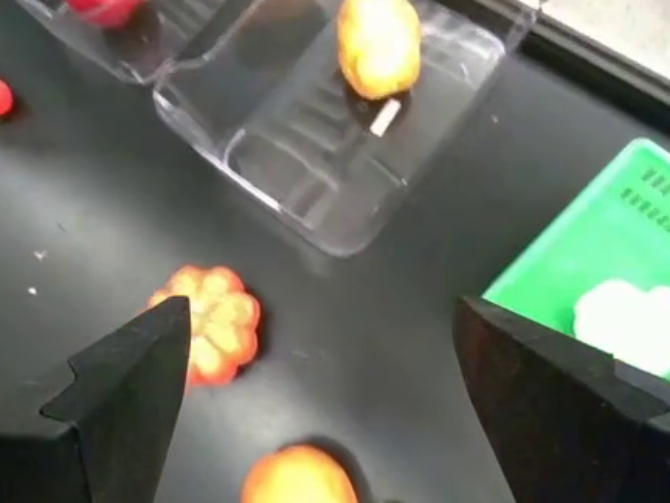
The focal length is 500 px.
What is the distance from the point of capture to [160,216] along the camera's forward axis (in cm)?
40.8

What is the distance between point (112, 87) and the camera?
446 mm

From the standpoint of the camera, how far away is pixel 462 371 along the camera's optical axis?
107 millimetres

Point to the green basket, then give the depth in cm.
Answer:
(655, 278), 36.5 cm

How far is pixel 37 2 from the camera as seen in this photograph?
47.6 cm

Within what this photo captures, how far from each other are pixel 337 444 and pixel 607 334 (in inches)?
7.34

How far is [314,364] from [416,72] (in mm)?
229

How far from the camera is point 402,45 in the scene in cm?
36.6

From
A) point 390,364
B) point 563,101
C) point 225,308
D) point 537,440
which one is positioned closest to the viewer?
point 537,440

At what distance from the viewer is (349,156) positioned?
409 mm

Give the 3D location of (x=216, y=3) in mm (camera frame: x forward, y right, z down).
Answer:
(460, -112, -232)

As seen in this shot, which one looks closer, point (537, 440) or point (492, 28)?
point (537, 440)

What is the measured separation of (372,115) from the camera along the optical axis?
0.416 metres

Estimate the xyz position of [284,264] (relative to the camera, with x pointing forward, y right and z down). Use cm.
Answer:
(39.0, -4.0, 1.0)

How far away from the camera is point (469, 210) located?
391 millimetres

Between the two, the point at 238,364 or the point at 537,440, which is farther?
the point at 238,364

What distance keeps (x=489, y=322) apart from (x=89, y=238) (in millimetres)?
391

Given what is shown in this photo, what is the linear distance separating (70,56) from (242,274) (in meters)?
0.283
